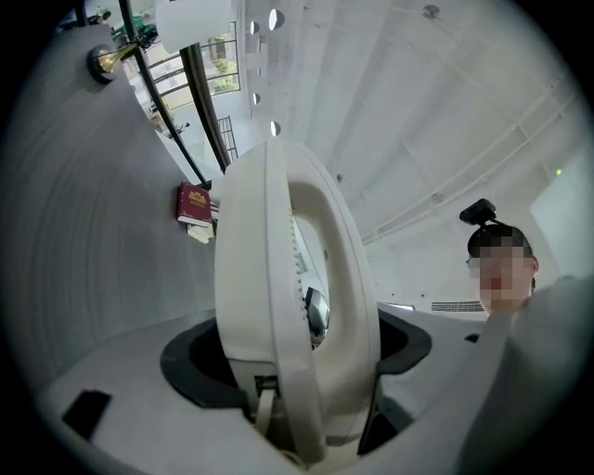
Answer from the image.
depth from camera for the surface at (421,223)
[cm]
186.3

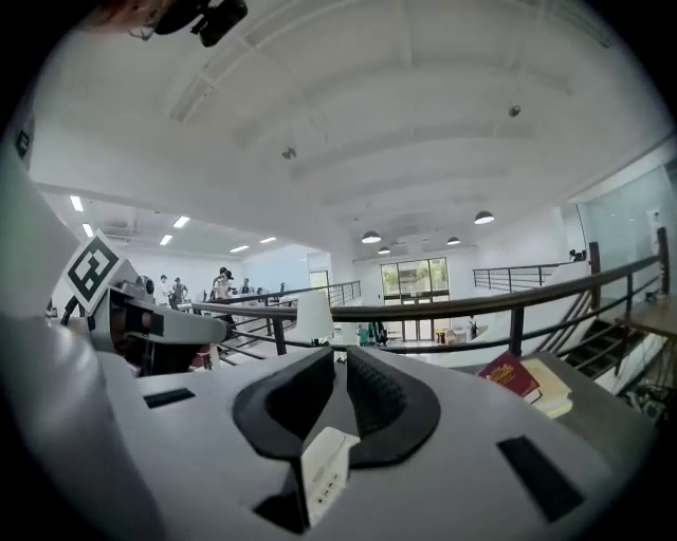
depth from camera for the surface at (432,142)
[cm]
242.7

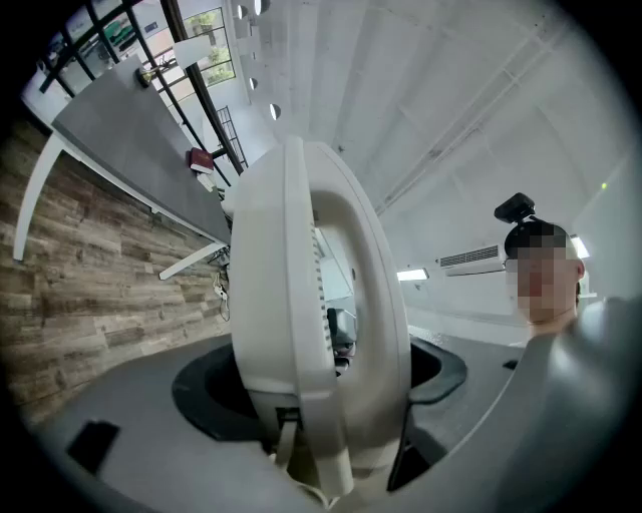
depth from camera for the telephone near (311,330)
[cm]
6.3

